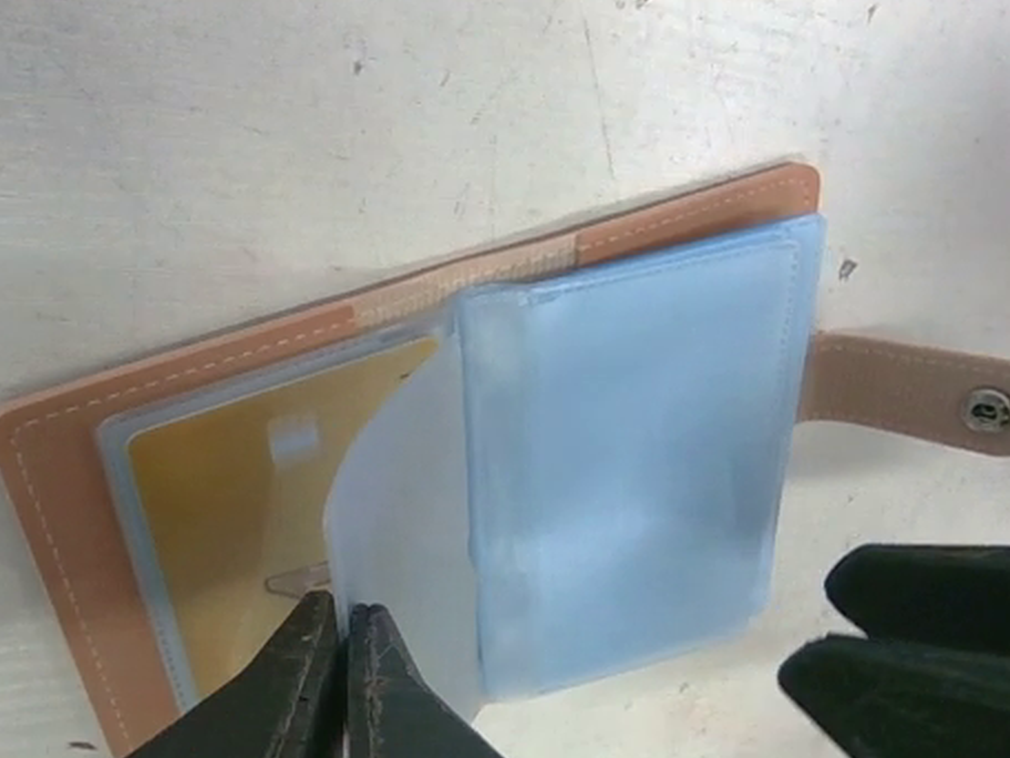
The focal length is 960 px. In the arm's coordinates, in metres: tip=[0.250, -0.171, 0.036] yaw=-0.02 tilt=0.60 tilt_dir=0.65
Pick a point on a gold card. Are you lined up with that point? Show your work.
Gold card: pixel (238, 464)
Going straight down, the gripper lands at: (276, 532)
Offset right in the picture ≈ -0.006 m
Offset up in the picture ≈ 0.015 m
Picture right, in the arm's axes = (cos(yaw), sin(yaw)) = (cos(-0.02), sin(-0.02)) = (1.000, -0.020)
Picture up, in the arm's axes = (-sin(yaw), cos(yaw)) = (0.020, 1.000)
Move = offset right × picture right + offset up × picture up = -0.006 × (1.000, -0.020) + 0.015 × (0.020, 1.000) = (-0.006, 0.015) m
Target = tip + move = (0.250, -0.171) + (-0.006, 0.015) = (0.244, -0.156) m
Length of the move = √((-0.006)² + 0.015²) = 0.016 m
Lined up (within 0.02 m)? 0.016 < 0.02, so yes
